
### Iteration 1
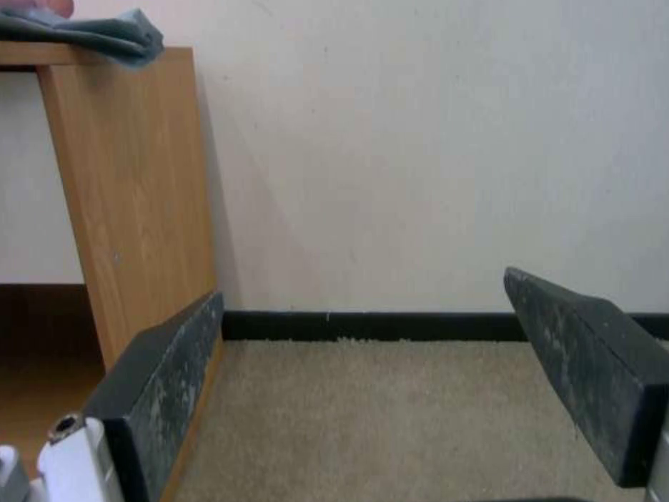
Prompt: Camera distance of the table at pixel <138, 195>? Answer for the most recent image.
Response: 42 centimetres.


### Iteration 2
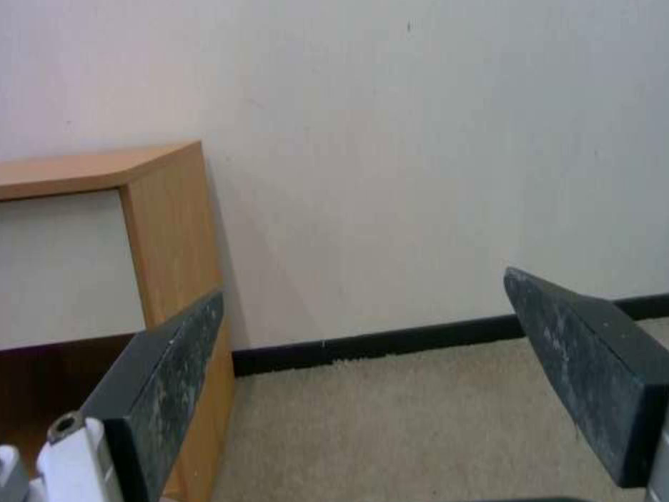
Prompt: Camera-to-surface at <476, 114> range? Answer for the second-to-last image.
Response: 62 centimetres.

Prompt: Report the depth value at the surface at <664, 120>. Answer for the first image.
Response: 62 centimetres.

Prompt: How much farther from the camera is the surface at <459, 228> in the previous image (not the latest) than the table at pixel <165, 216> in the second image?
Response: 16 centimetres.

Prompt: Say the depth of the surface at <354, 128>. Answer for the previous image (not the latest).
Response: 63 centimetres.

